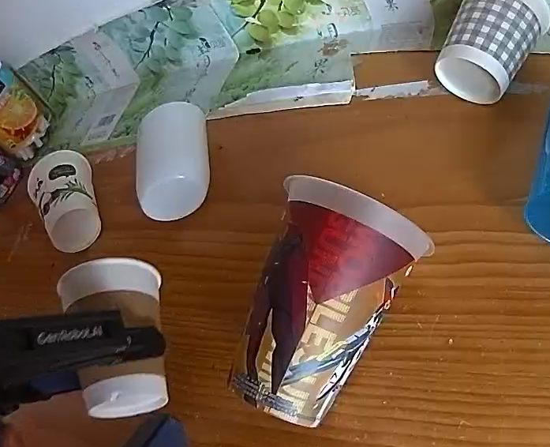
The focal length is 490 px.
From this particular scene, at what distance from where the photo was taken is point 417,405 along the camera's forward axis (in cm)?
23.8

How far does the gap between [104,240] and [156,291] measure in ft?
0.58

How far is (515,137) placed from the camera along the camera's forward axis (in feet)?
0.98

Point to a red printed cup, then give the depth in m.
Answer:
[323, 309], 0.224 m

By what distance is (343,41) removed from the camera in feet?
1.44

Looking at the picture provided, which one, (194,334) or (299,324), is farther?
(194,334)

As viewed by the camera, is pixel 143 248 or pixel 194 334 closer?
pixel 194 334

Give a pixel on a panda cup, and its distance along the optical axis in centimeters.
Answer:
(64, 198), 42.5 centimeters

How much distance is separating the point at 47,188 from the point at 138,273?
21.6cm

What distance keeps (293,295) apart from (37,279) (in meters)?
0.37

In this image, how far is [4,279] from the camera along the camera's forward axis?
0.52m

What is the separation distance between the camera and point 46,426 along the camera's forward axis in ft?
1.20

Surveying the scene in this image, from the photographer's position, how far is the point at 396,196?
1.042ft

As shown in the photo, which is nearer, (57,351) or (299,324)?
(57,351)

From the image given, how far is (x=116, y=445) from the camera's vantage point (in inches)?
12.56

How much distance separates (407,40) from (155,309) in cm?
30.5

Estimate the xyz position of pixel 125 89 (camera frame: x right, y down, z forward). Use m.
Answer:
(-0.200, -0.173, 0.600)

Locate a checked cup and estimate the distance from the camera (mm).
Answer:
[492, 36], 287 mm

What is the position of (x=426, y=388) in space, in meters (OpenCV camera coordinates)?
(0.079, 0.088, 0.241)

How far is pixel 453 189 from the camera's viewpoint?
0.30m

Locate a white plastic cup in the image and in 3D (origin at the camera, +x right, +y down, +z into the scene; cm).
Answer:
(173,170), at (-7.9, -4.0, 36.7)
